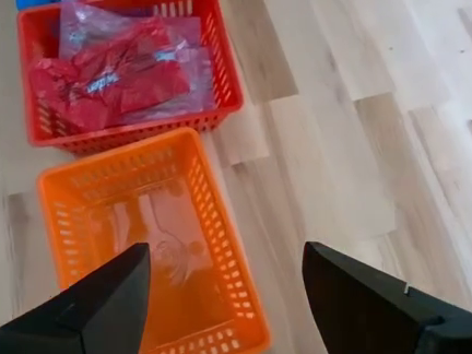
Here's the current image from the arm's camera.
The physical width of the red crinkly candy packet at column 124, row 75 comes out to 6 cm.
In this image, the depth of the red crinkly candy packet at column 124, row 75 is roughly 26 cm.
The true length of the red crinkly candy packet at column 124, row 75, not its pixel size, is 10 cm.
